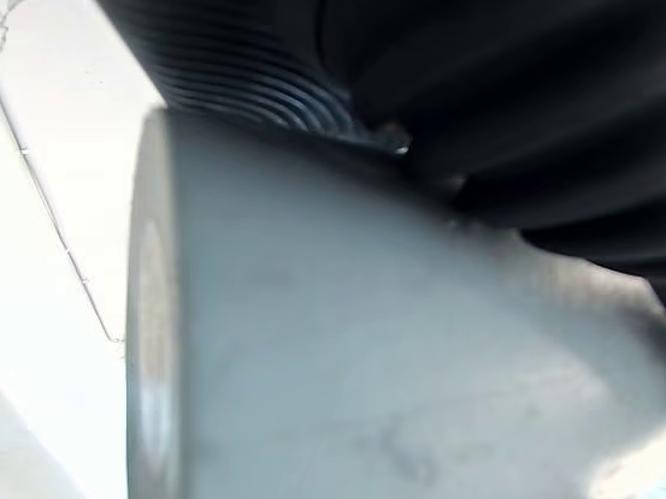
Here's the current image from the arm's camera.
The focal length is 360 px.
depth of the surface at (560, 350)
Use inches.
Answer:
roughly 3 inches
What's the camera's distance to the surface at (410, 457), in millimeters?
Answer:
roughly 57 millimeters
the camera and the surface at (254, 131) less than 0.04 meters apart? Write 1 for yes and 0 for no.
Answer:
0
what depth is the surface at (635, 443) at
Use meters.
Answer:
roughly 0.07 meters
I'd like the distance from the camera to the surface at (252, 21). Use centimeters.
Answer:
roughly 6 centimeters
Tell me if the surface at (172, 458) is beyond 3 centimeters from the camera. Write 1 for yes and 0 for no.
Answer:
1
